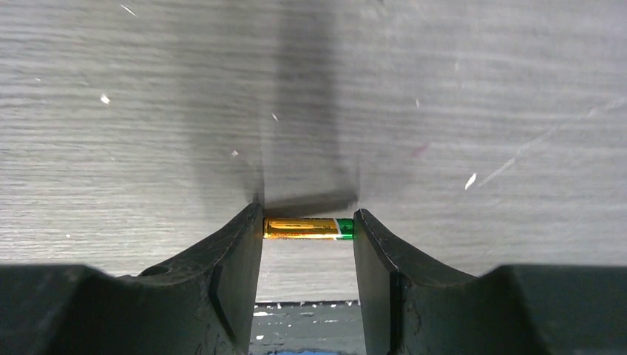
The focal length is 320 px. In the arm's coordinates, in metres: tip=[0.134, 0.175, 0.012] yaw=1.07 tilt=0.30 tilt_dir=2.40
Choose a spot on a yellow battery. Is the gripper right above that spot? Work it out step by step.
Yellow battery: at (282, 228)
Where the gripper would land: (308, 214)
Offset right in the image: about -0.012 m
Offset up in the image: about -0.004 m
Image right, in the arm's axes = (cos(yaw), sin(yaw)) = (cos(1.07), sin(1.07)) = (0.480, 0.877)
Image up, in the arm's axes = (-sin(yaw), cos(yaw)) = (-0.877, 0.480)
Move = offset right * image right + offset up * image up = -0.012 * (0.480, 0.877) + (-0.004) * (-0.877, 0.480) = (-0.002, -0.012) m
New position = tip + move = (0.134, 0.175) + (-0.002, -0.012) = (0.132, 0.163) m
Distance to move = sqrt((-0.002)^2 + (-0.012)^2) = 0.012 m
Lined up (within 0.02 m)? 0.012 < 0.02, so yes
